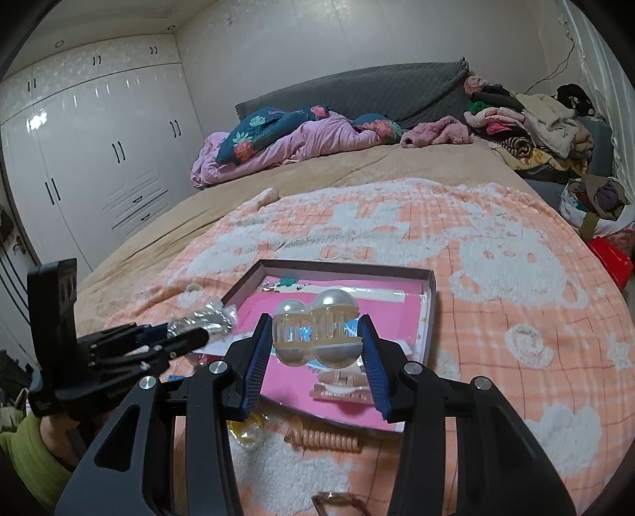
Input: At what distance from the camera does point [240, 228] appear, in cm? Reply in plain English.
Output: Point [240, 228] sits 70.7 cm from the camera.
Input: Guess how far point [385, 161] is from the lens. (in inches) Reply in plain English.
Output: From where the picture was taken, point [385, 161] is about 39.7 in away.
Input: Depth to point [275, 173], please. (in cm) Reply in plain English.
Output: Point [275, 173] has a depth from the camera of 132.4 cm.
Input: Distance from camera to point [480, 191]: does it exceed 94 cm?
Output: No.
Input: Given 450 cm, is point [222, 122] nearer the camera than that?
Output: Yes.
